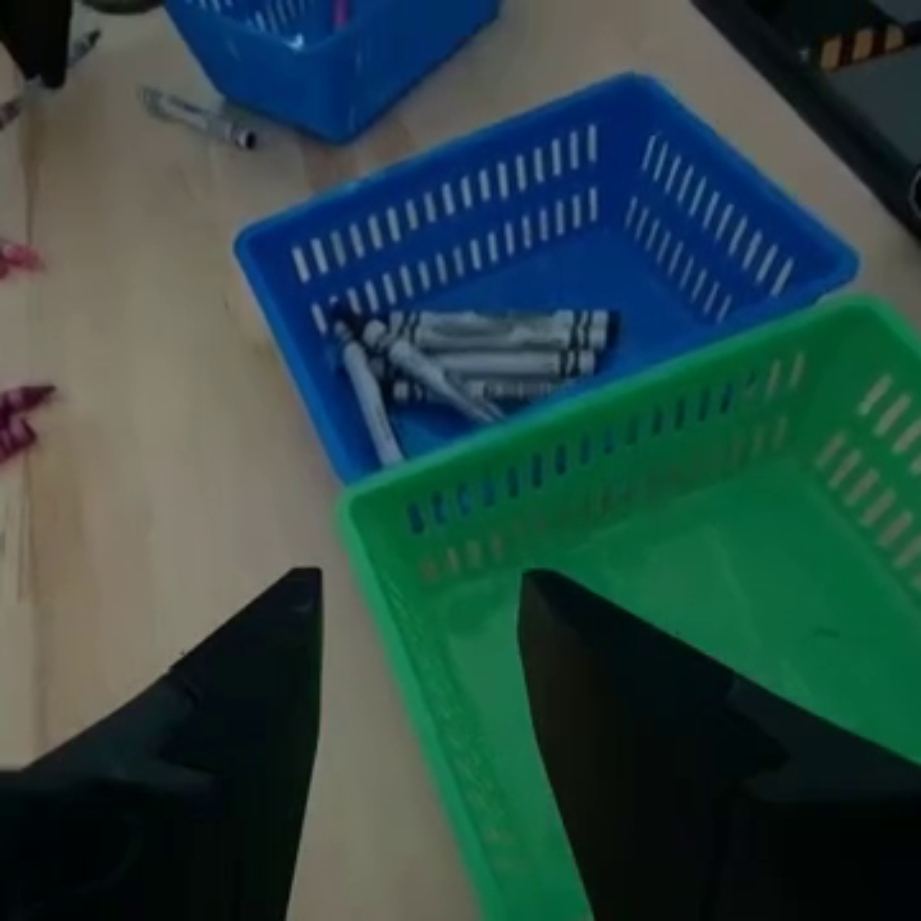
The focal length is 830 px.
(1) Viewed in portrait after a clockwise quarter-turn, does the silver-grey crayon at pixel (175, 111) lie toward the bottom or top?
Solution: top
(2) Splitting the image down the middle, would the left piece hold more or less of the silver-grey crayon at pixel (175, 111) than the right piece?
Solution: more
